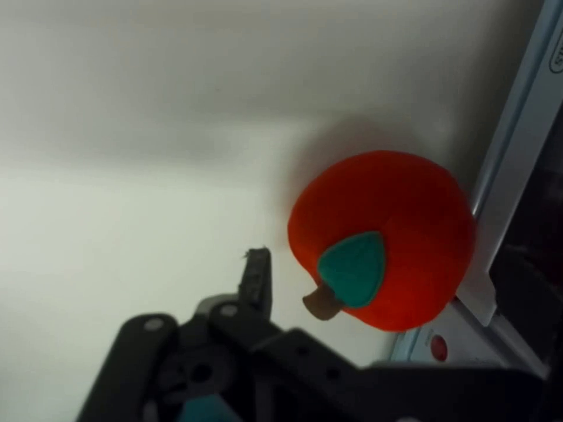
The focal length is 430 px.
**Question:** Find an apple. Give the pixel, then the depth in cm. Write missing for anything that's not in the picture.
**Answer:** 386,194, 17.5 cm

